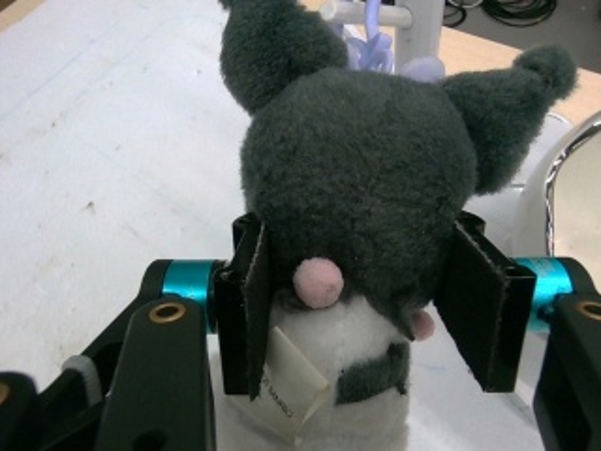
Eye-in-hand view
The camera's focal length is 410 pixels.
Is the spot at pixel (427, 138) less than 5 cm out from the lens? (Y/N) N
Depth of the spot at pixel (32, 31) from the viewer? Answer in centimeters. Estimated at 47.2 cm.
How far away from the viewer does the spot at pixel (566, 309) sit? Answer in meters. Somewhere near 0.067 m.
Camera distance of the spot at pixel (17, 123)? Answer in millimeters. Roughly 396 mm.
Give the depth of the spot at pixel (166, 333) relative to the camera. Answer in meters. It's about 0.064 m away.
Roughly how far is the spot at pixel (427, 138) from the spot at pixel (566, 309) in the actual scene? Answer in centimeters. That's roughly 3.8 cm.
